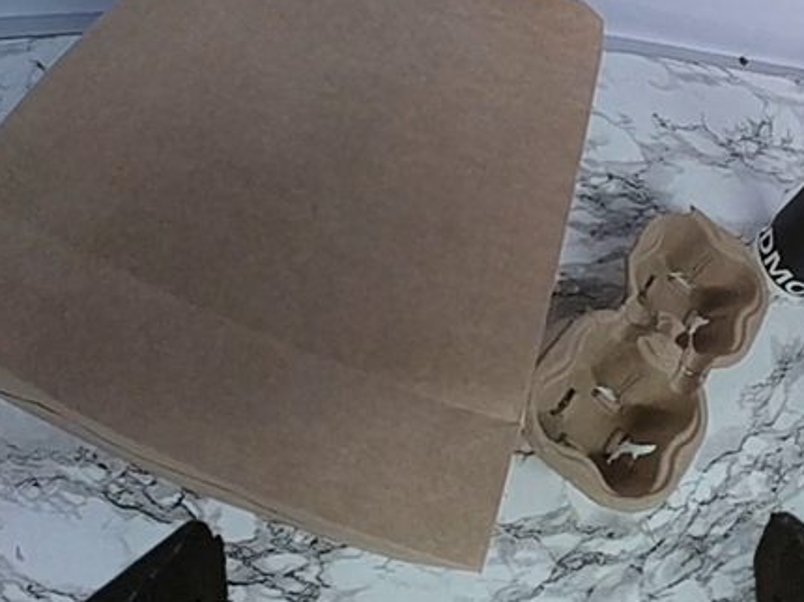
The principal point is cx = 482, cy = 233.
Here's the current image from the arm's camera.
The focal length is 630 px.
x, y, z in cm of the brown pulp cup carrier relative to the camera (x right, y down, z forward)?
(8.3, 10.7, 37.4)
